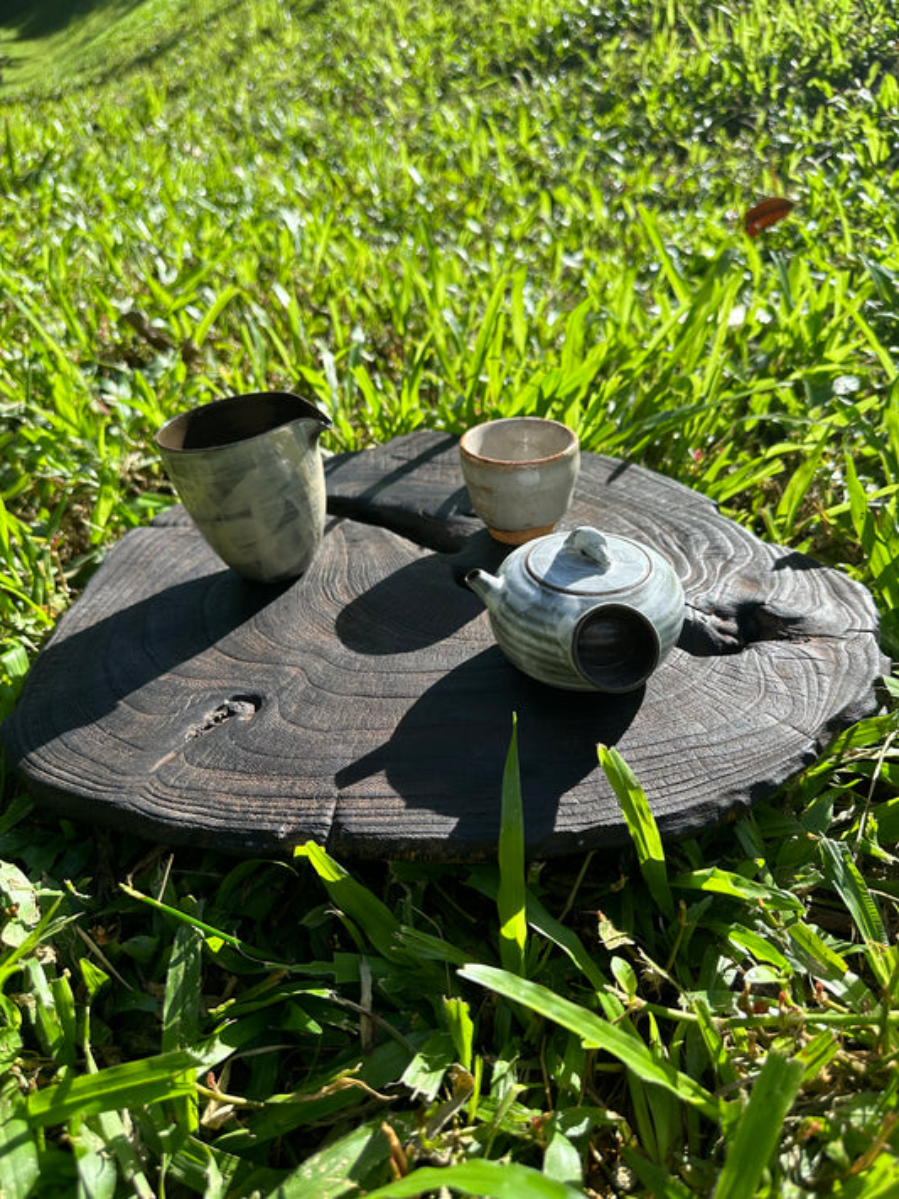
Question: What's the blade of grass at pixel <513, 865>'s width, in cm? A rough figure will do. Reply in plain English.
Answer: From the image, the width of the blade of grass at pixel <513, 865> is estimated at 1 cm.

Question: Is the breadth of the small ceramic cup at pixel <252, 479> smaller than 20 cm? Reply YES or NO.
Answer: YES

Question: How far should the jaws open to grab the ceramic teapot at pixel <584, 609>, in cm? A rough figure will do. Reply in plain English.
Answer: In reality, the ceramic teapot at pixel <584, 609> is 10 cm wide.

